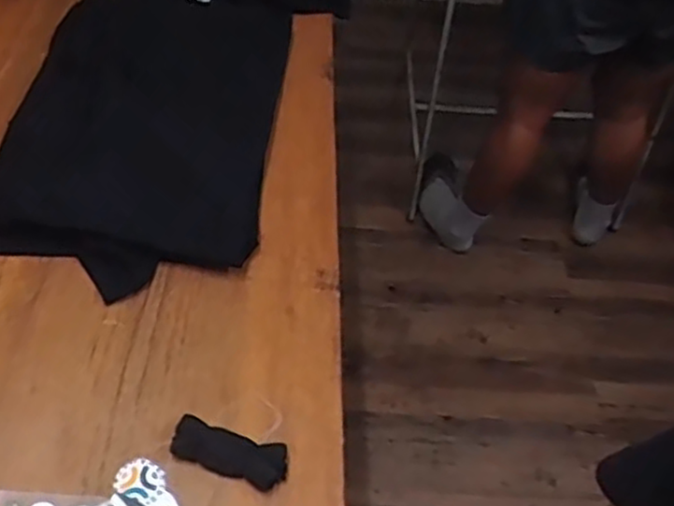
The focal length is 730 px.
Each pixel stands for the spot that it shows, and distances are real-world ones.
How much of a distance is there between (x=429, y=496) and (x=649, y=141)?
49.81 inches

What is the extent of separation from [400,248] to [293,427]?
128.0 cm

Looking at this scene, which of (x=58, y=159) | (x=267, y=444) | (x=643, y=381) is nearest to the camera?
(x=267, y=444)

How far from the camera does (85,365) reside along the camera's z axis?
0.88 m

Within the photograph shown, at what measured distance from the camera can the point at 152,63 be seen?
4.330 feet

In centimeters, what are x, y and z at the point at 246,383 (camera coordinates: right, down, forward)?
(-11.0, 15.7, 88.1)

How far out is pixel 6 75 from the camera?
1159 mm

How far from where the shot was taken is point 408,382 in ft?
5.99

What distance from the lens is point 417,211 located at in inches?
85.55

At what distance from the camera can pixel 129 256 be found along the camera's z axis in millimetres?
964

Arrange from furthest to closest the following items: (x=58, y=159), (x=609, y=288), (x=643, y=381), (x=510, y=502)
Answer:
(x=609, y=288) → (x=643, y=381) → (x=510, y=502) → (x=58, y=159)

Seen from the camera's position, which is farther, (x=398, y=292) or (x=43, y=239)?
(x=398, y=292)

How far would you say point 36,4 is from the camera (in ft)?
4.28

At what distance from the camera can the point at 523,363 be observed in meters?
1.91

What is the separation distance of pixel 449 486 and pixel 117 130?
3.757ft

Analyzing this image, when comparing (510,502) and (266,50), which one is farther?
(510,502)

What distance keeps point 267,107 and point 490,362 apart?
3.036 feet

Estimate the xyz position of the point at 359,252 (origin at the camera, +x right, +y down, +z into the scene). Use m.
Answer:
(0.063, -0.002, 2.102)

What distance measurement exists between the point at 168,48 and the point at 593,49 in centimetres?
93.0

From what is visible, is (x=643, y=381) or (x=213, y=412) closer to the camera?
(x=213, y=412)

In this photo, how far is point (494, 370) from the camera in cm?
190.0

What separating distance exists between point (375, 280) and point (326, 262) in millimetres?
1021

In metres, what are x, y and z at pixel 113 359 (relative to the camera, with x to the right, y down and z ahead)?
(-0.275, 0.131, 0.889)
